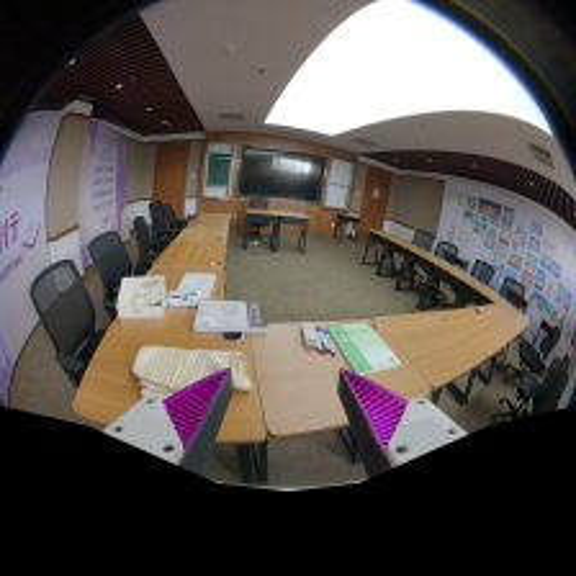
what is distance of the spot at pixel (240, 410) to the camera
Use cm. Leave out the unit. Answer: 51.6
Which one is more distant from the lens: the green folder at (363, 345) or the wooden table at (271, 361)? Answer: green folder
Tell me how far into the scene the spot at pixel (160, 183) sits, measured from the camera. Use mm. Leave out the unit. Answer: 4676
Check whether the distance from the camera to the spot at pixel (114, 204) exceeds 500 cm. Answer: nope
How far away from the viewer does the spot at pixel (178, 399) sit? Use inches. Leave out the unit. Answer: 3.8
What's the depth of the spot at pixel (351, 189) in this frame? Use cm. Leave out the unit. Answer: 606.9
